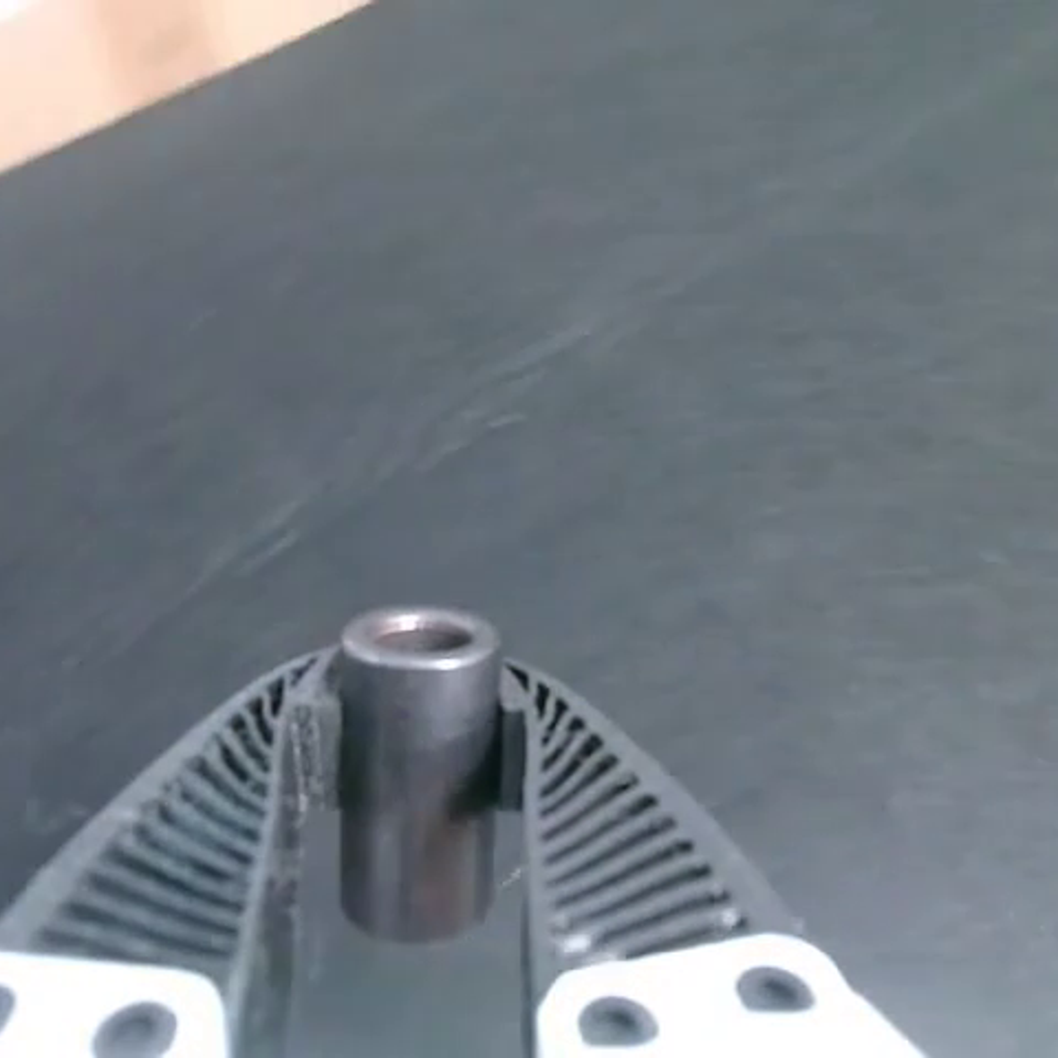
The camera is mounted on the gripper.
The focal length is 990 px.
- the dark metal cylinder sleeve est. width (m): 0.020
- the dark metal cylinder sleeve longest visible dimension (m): 0.042
